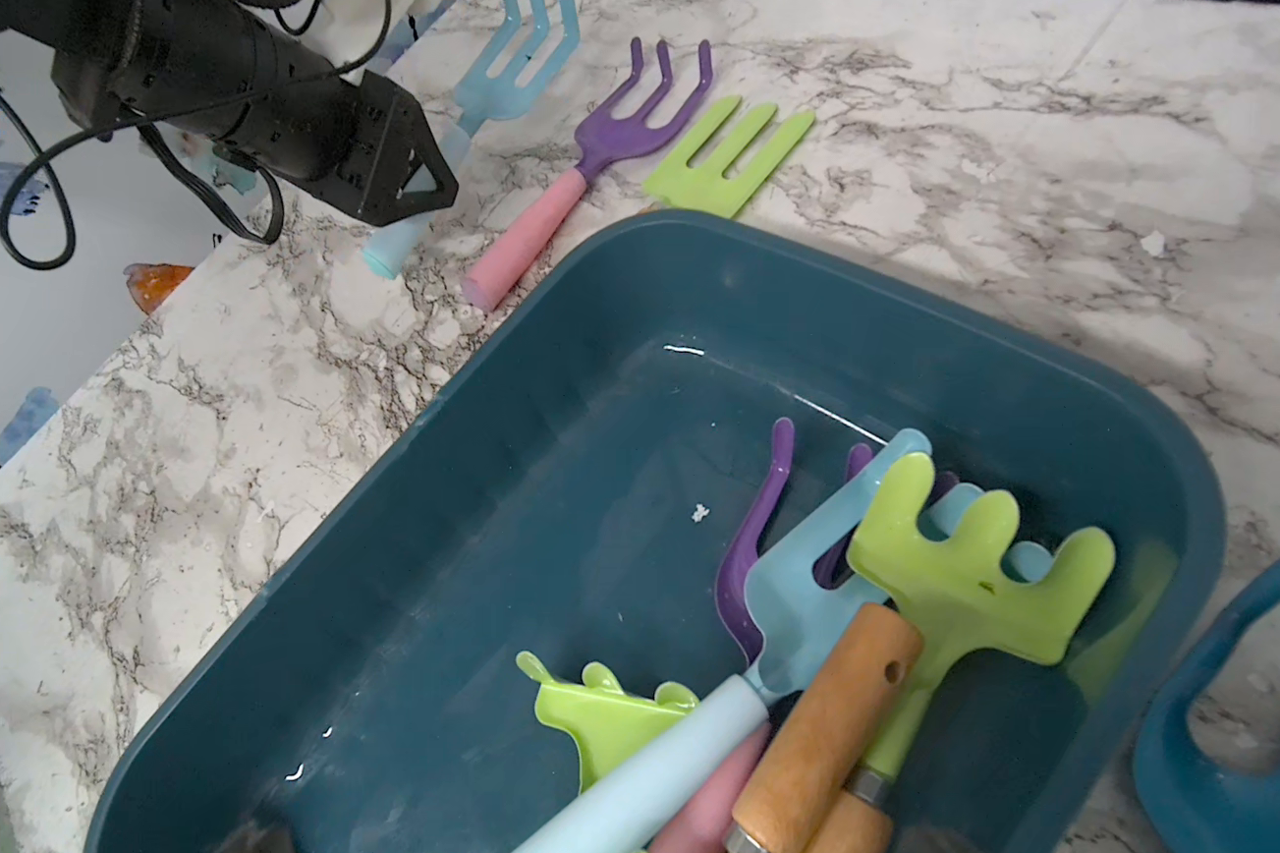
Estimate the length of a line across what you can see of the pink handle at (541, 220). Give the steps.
Actual size ≈ 10.5 cm
Edges: (470, 302), (582, 174)
Apparent size = √((582 - 470)² + (302 - 174)²) = 170 px
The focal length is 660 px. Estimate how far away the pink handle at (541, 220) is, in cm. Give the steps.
Depth = focal length · actual size / apparent size = 660 · 10.5 / 170 = 40.8 cm
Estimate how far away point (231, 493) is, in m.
0.417
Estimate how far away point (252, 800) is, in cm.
30.0
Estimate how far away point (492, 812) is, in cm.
26.9
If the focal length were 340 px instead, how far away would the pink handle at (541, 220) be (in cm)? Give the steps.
Depth = focal length · actual size / apparent size = 340 · 10.5 / 170 = 21.0 cm
